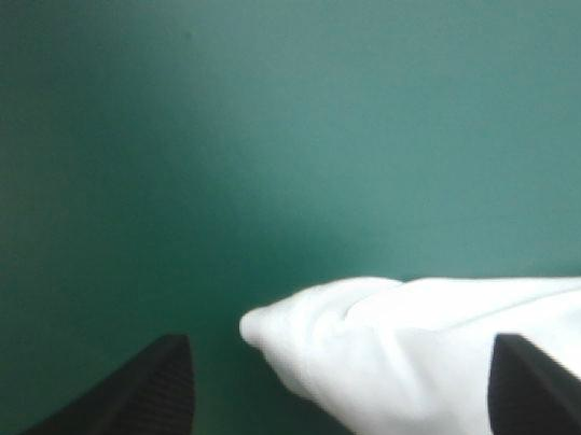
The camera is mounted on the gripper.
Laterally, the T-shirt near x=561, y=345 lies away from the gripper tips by 6.9 cm to the right.
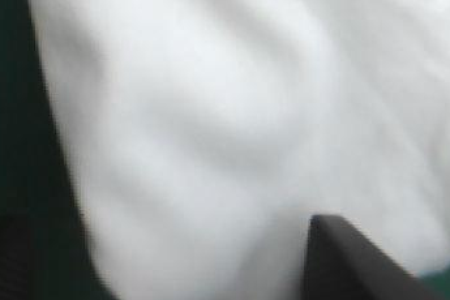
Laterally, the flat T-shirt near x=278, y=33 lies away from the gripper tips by 1.8 cm to the right.
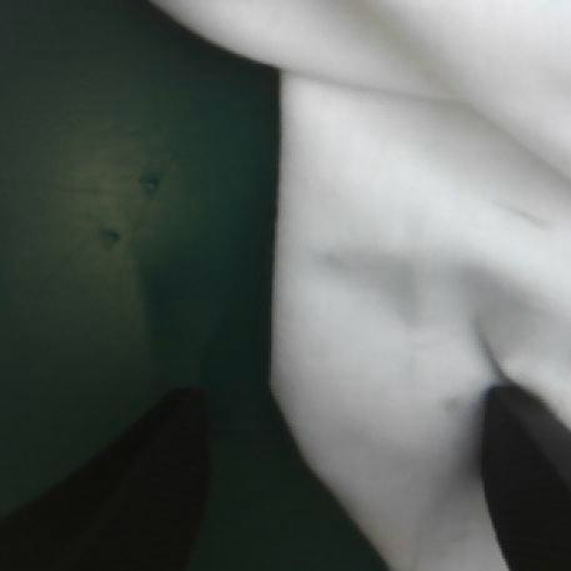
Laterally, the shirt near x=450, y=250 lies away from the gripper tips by 1.7 cm to the right.
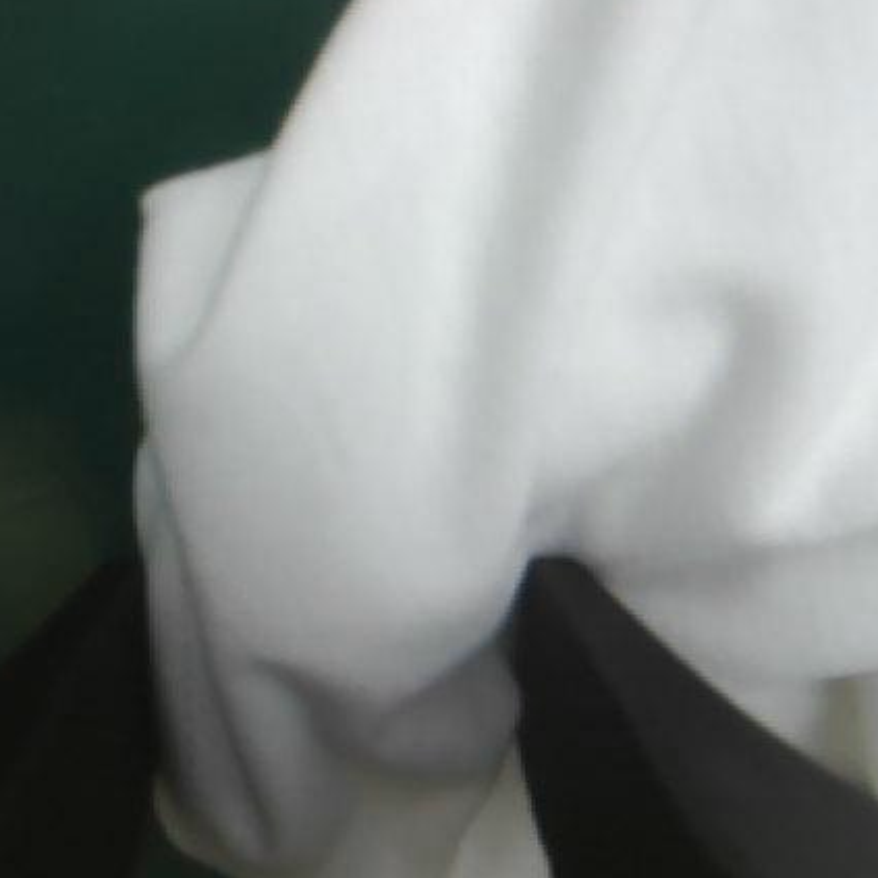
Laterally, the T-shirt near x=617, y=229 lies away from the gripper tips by 2.7 cm to the right.
